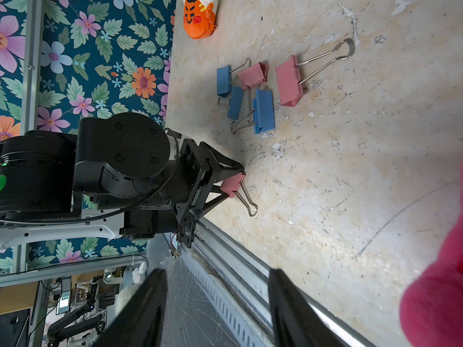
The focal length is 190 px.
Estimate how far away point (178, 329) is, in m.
0.48
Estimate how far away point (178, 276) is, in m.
0.51
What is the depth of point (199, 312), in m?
0.40
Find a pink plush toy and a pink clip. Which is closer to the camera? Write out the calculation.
Pink plush toy: pixel (442, 302), depth ≈ 8.9 cm
Pink clip: pixel (252, 77), depth ≈ 29.4 cm
Comparison: 8.9 < 29.4
Closer: pink plush toy
